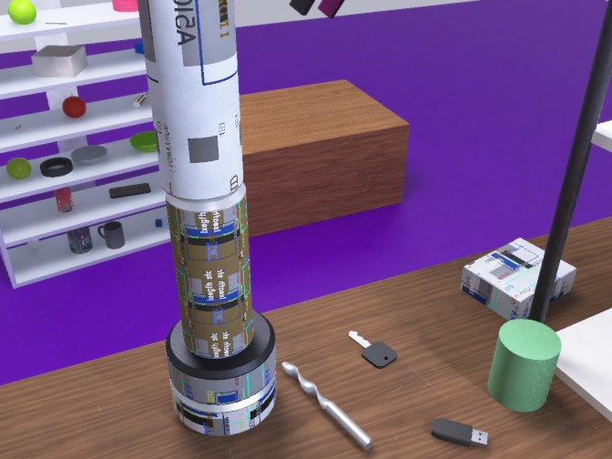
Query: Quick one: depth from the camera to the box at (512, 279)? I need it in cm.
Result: 62.6 centimetres
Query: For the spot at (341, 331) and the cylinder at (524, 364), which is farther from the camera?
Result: the spot at (341, 331)
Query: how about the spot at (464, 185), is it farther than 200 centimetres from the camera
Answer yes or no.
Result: yes
